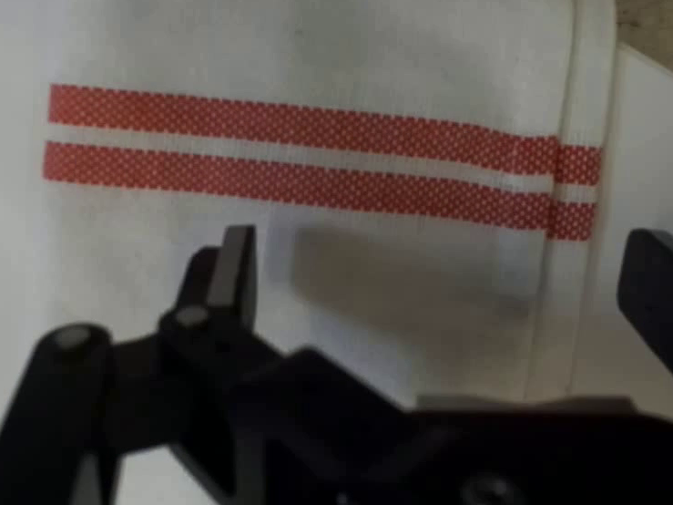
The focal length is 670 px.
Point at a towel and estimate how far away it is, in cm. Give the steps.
Location: (331, 56)
Opposite edges: (47, 116), (604, 132)
Apparent size = √((604 − 47)² + (132 − 116)²) = 557 px
Real size ≈ 14.4 cm
Depth = focal length × real size ÷ apparent size = 670 × 14.4 ÷ 557 = 17.3 cm
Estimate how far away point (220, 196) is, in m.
0.174
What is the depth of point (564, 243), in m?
0.178
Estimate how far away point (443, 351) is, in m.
0.181
